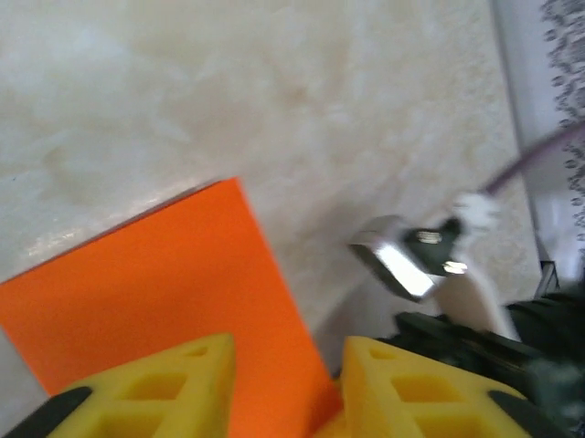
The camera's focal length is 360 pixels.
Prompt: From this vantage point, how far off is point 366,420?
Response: ~2.8 inches

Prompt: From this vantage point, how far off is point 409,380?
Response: ~2.8 inches

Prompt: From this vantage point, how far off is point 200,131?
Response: ~6.6 inches

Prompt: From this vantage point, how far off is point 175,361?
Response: ~3.0 inches

